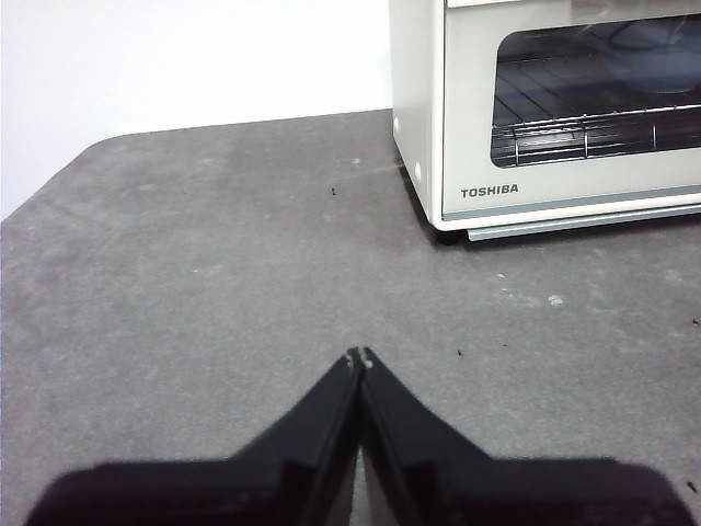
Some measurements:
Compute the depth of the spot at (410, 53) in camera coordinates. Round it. I'd estimate 38 centimeters.
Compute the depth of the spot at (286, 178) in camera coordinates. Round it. I'd estimate 55 centimeters.
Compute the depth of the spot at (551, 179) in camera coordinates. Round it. I'd estimate 36 centimeters.
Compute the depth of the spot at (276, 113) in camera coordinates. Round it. I'd estimate 73 centimeters.
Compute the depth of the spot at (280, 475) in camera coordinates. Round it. I'd estimate 5 centimeters.
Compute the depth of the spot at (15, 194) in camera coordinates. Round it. I'd estimate 76 centimeters.
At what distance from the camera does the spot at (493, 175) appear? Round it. Maybe 35 centimeters.
